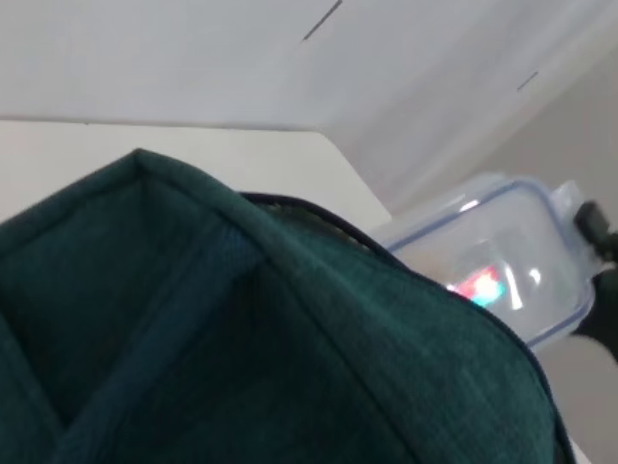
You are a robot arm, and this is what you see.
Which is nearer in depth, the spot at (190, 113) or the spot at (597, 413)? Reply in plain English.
The spot at (190, 113), by the look of it.

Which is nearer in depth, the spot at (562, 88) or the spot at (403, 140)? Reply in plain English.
The spot at (403, 140), by the look of it.

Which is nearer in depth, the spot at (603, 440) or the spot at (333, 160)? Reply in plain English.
The spot at (333, 160), by the look of it.

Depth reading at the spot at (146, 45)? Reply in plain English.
Roughly 543 millimeters from the viewpoint.

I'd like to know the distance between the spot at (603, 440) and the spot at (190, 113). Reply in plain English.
Somewhere around 1282 millimeters.

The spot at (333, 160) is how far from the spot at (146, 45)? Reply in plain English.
Around 364 millimeters.

